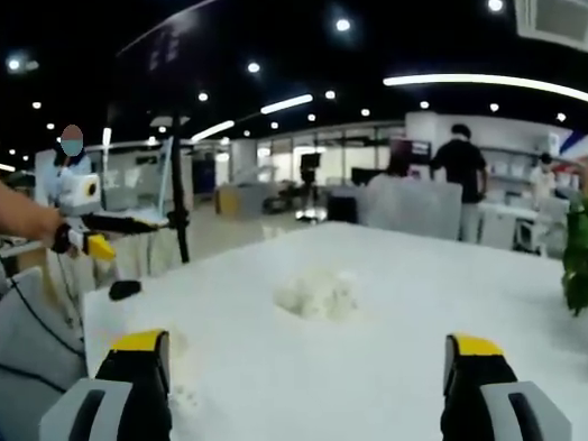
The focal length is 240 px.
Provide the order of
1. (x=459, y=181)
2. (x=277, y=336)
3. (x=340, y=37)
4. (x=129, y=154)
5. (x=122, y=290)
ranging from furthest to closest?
1. (x=129, y=154)
2. (x=340, y=37)
3. (x=459, y=181)
4. (x=122, y=290)
5. (x=277, y=336)

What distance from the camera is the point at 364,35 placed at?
2174mm

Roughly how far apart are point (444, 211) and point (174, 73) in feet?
3.951

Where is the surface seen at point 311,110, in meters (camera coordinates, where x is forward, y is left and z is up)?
(5.616, -0.421, 2.817)

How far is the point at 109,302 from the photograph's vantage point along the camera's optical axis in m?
0.430

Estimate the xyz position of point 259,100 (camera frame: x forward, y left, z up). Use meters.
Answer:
(4.629, 0.752, 2.590)

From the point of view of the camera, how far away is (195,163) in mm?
5789

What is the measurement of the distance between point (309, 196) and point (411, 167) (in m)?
3.286

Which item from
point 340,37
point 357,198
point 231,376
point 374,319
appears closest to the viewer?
point 231,376

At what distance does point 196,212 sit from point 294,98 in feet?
12.860

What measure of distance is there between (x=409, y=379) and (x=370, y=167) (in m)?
5.832

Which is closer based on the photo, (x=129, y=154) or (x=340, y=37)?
(x=340, y=37)

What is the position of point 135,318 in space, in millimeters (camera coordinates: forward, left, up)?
(388, 338, -200)

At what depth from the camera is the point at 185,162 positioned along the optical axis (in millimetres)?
5708

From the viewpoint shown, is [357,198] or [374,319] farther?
[357,198]

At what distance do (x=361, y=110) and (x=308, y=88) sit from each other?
1608mm

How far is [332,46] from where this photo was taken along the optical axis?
255.2 centimetres

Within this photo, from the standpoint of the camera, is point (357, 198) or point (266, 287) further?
point (357, 198)

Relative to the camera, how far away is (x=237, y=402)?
22.7 cm

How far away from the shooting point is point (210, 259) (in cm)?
74.7

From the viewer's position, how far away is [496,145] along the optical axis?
3.227m

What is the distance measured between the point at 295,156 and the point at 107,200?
5.123 meters

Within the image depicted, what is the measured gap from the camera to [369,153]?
555.0 cm
